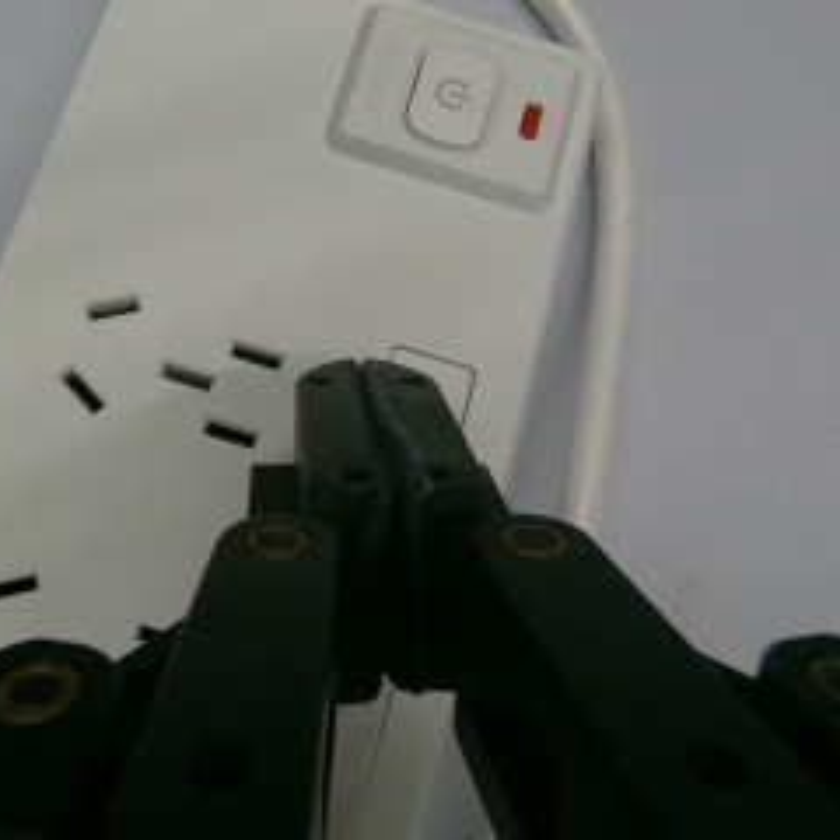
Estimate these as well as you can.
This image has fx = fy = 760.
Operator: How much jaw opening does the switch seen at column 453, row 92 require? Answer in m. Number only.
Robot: 0.013
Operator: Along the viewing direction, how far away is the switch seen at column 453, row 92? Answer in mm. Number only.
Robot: 123
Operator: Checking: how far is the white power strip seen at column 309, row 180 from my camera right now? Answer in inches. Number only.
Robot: 4.8
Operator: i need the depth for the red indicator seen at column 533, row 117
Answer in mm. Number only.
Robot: 124
